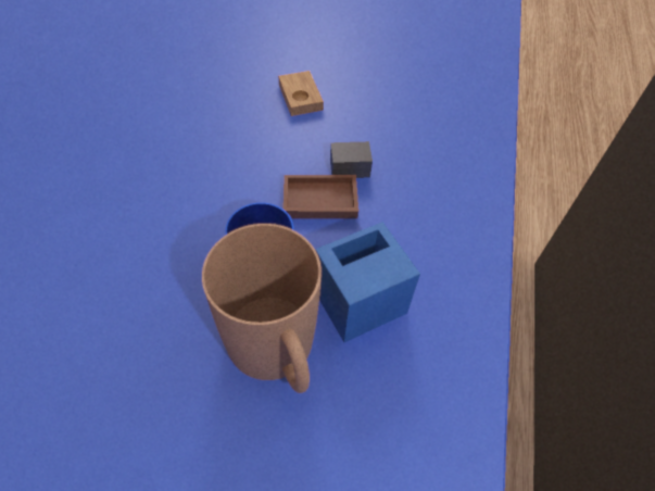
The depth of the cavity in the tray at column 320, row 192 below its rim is 0.8 centimeters.
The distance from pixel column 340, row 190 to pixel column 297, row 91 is 15.5 centimeters.
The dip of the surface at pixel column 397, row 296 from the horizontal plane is 90 degrees.
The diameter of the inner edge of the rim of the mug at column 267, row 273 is 7.9 centimeters.
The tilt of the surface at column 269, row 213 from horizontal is 80 degrees.
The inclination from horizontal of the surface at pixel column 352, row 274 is 0 degrees.
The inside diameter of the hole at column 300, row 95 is 2.0 centimeters.
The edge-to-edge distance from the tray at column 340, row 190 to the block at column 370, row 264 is 5.6 centimeters.
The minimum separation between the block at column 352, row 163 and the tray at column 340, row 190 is 0.5 centimeters.
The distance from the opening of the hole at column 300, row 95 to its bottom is 0.6 centimeters.
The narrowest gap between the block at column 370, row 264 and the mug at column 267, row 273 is 1.5 centimeters.
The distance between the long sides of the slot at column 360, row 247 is 1.9 centimeters.
